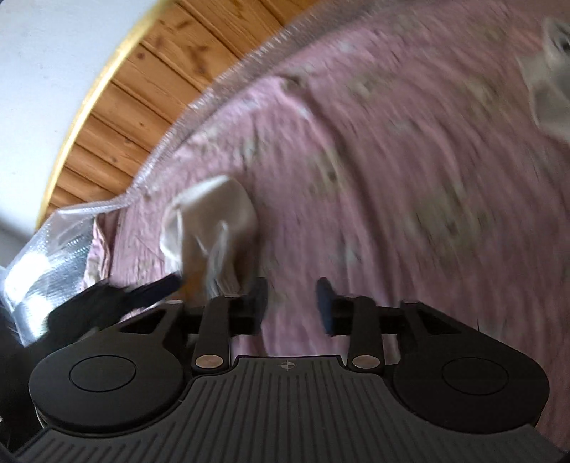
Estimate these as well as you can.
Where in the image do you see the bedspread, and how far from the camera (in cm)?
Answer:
(392, 178), 20.7 cm
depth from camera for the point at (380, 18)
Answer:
about 26.0 cm
